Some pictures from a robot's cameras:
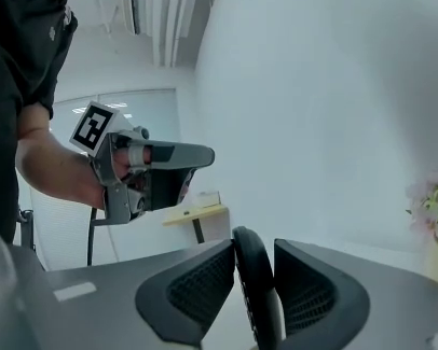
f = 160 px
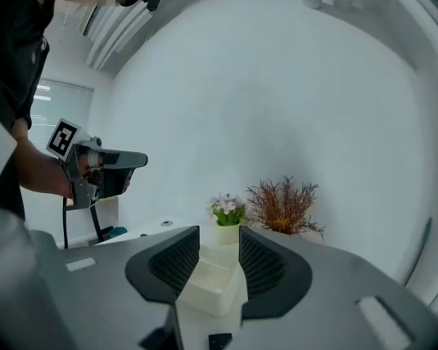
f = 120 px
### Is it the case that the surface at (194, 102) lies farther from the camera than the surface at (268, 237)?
Yes

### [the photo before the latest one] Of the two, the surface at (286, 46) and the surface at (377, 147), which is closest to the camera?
surface at (377, 147)

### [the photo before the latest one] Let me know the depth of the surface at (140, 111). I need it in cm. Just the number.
203.9

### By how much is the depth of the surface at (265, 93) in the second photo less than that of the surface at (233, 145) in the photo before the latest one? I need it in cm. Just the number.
70.8

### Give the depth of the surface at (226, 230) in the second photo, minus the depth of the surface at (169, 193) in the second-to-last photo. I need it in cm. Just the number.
22.0

